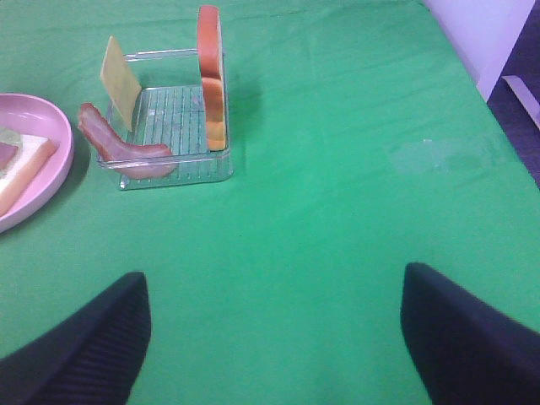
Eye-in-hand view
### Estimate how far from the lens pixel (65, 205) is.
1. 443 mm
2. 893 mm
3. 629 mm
1

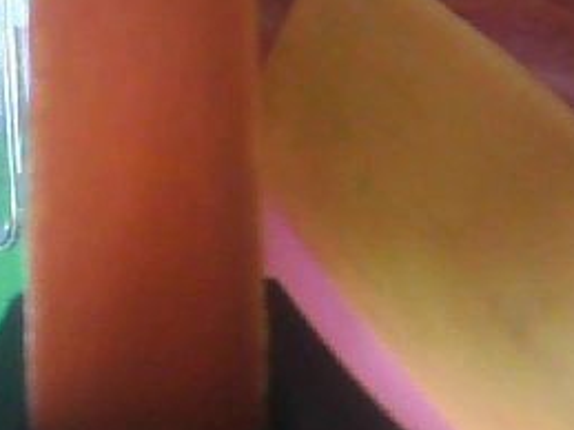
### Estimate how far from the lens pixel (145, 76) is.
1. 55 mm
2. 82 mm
2

